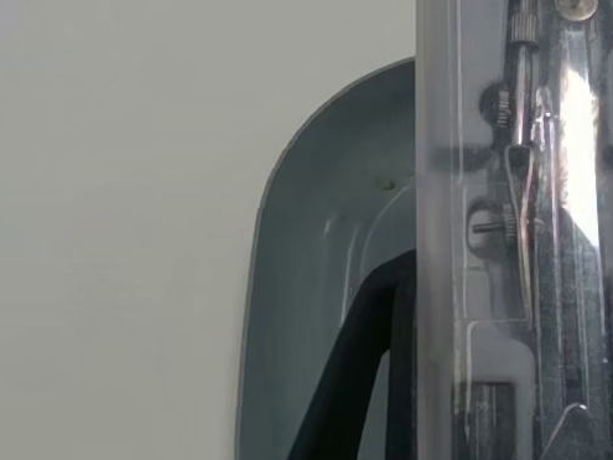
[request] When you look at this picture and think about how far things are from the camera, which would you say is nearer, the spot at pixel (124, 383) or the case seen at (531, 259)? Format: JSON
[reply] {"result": "case seen at (531, 259)"}
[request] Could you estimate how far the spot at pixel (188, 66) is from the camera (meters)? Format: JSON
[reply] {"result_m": 0.264}
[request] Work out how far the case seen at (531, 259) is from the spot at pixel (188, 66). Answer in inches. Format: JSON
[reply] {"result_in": 6.9}
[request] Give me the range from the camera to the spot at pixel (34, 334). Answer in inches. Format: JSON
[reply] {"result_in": 9.7}
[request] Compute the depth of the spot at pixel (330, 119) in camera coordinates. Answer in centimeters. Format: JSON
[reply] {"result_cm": 21.9}
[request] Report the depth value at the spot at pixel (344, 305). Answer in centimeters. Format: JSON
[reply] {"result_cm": 20.4}
